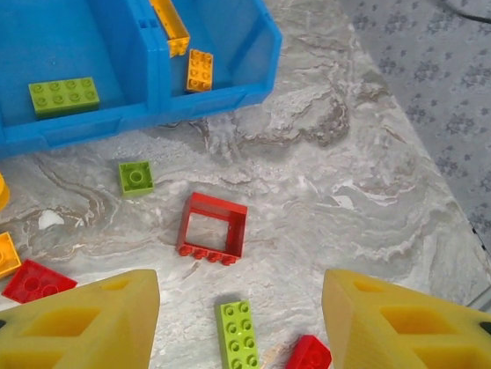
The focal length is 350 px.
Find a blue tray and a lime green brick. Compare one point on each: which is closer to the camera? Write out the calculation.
Blue tray: pixel (40, 12), depth ≈ 41.1 cm
Lime green brick: pixel (136, 180), depth ≈ 36.7 cm
Comparison: 36.7 < 41.1
Closer: lime green brick
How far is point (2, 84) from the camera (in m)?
0.360
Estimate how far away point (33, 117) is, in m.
0.359
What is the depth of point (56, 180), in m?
0.346
